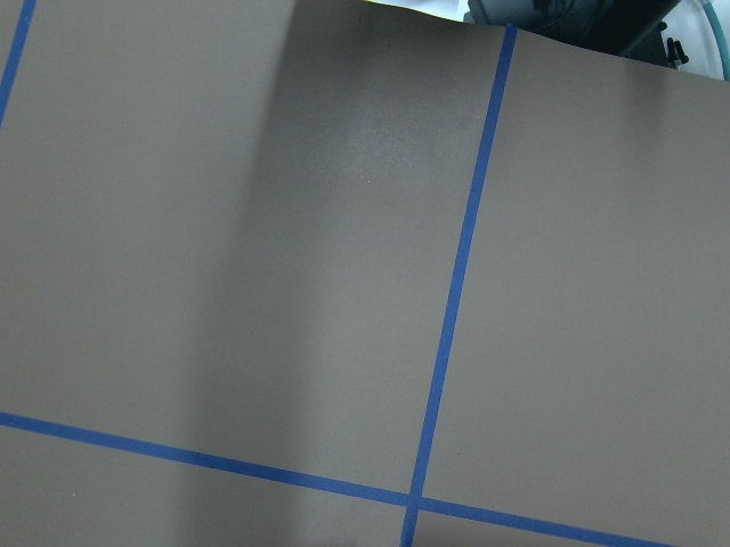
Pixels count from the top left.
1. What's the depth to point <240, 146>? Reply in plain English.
43.8 cm.
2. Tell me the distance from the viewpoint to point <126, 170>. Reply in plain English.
About 43.2 cm.
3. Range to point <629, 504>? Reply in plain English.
Estimated at 42.9 cm.
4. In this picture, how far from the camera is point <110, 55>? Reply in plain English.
I'd say 43.8 cm.
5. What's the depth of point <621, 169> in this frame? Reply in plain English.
44.9 cm.
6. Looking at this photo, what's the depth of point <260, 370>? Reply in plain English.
Somewhere near 42.6 cm.
